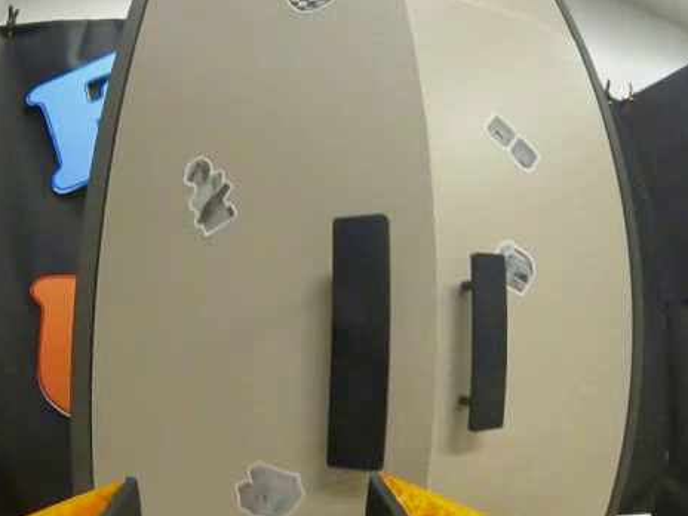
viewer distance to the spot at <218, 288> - 28.9cm
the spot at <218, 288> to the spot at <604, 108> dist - 44.7cm
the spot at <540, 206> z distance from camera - 37.3cm
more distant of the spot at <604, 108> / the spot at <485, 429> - the spot at <604, 108>
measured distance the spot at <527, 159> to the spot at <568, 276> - 11.7cm
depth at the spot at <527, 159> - 38.0cm
